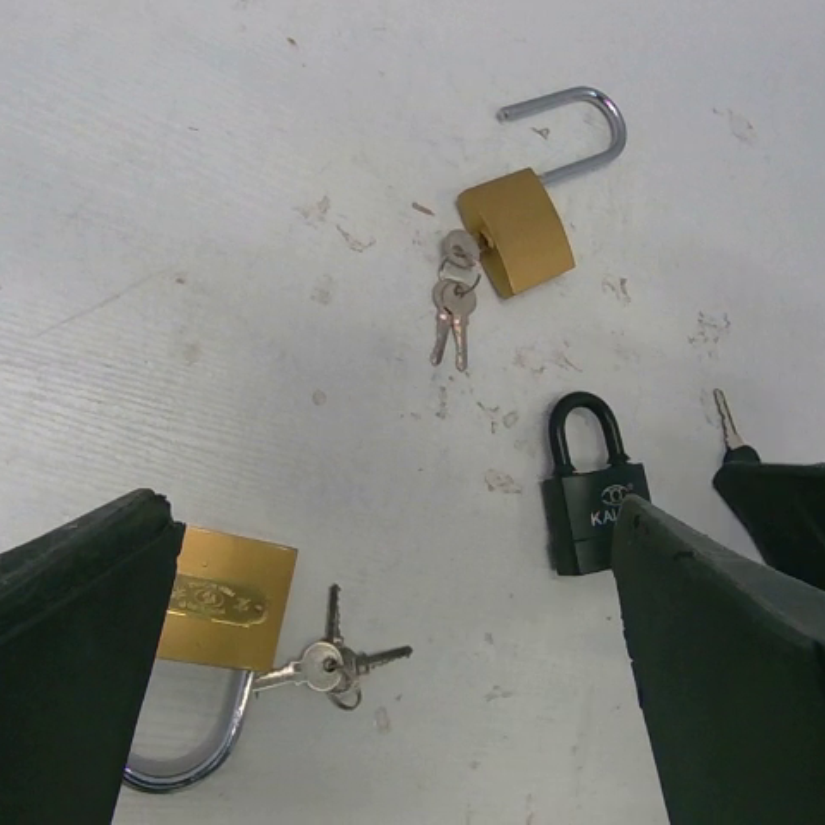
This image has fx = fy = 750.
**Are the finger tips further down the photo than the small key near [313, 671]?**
no

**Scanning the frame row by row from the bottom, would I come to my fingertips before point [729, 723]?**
no

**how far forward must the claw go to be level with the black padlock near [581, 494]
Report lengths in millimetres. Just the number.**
119

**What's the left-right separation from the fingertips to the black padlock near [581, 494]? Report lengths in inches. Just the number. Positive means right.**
3.3

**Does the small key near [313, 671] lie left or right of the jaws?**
left

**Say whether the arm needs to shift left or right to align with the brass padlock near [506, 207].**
right

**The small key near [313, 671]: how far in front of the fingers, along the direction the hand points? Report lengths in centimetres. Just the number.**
3.5

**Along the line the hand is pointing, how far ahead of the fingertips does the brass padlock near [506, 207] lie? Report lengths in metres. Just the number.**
0.234

